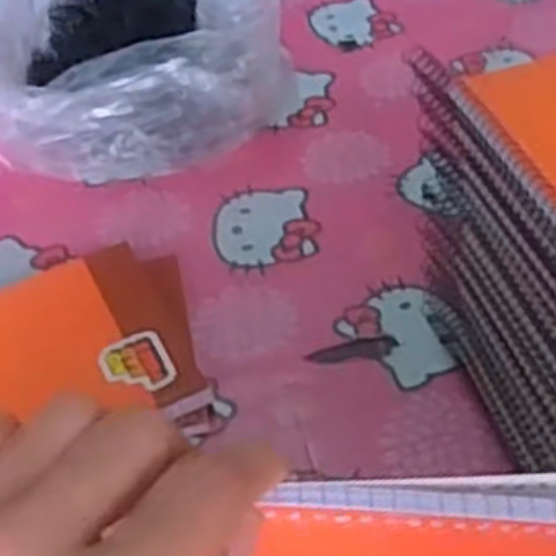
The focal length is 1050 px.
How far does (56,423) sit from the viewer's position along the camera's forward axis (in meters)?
0.267

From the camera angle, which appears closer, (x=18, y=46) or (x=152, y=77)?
(x=152, y=77)

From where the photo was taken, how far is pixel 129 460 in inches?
10.12

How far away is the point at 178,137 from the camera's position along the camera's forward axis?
78.6 centimetres

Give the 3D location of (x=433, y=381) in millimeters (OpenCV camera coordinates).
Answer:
(94, 62, 641)

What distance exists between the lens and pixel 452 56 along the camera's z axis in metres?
0.889

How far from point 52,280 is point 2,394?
0.100 m

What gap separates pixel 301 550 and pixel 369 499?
12.0 cm

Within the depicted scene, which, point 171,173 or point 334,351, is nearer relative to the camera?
point 334,351

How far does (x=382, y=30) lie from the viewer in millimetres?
930

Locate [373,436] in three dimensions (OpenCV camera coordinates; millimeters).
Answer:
(56, 91, 621)

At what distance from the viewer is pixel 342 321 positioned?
68.5cm

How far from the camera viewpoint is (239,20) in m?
0.777

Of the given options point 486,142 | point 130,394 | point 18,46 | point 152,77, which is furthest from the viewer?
point 18,46

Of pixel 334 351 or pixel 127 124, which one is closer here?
pixel 334 351

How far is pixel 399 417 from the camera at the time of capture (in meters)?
0.628

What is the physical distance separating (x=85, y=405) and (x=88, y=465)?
0.022 metres

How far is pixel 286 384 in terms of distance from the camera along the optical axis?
655mm

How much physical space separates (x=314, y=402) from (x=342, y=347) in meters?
0.045

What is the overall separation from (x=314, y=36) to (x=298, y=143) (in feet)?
0.506

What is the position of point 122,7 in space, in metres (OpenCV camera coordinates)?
(-0.123, -0.214, 0.823)

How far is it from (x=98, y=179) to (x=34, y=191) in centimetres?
5.2

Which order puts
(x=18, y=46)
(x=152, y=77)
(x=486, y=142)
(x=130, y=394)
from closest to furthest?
1. (x=486, y=142)
2. (x=130, y=394)
3. (x=152, y=77)
4. (x=18, y=46)
